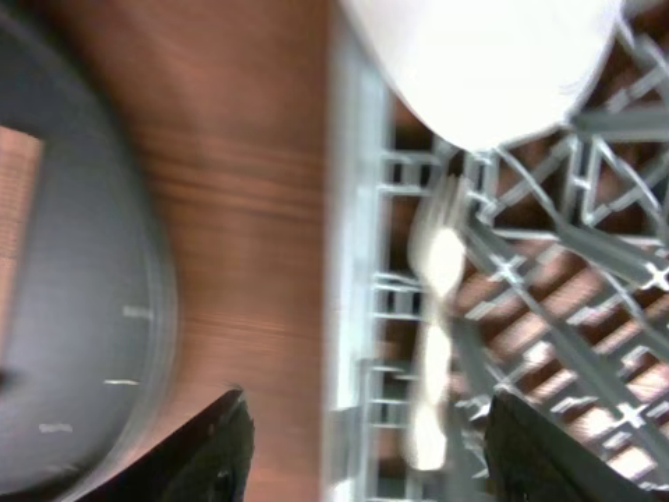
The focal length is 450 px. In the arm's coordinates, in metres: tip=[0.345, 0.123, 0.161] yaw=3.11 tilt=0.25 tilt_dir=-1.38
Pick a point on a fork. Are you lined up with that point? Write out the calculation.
Fork: at (436, 248)
Spot straight below the gripper: (386, 261)
Error right in the picture ~ 0.025 m
Error up in the picture ~ 0.013 m
Picture right, in the arm's axes = (cos(yaw), sin(yaw)) = (cos(3.11), sin(3.11)) = (-1.000, 0.032)
Picture up, in the arm's axes = (-sin(yaw), cos(yaw)) = (-0.032, -1.000)
Move = error right * picture right + error up * picture up = 0.025 * (-1.000, 0.032) + 0.013 * (-0.032, -1.000) = (-0.025, -0.012) m
Goal = tip + move = (0.345, 0.123) + (-0.025, -0.012) = (0.320, 0.111) m
Length of the move = sqrt((-0.025)**2 + (-0.012)**2) = 0.028 m
Lined up (within 0.02 m)? 0.028 >= 0.02, so no
